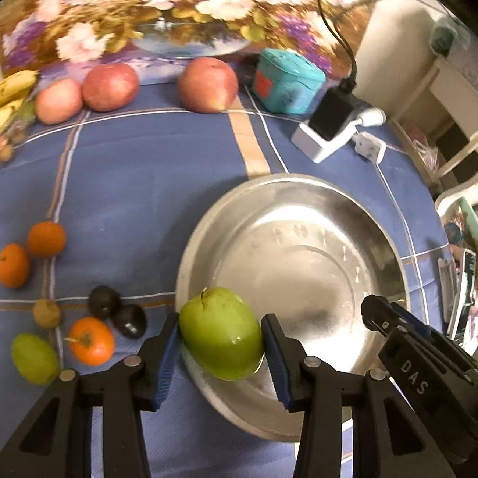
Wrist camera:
depth to the orange at (46, 238):
5.7 inches
the green fruit at (220, 329) aperture needed:
1.5 inches
3D distance between the orange at (46, 238) and the green fruit at (220, 329):
6.1 inches
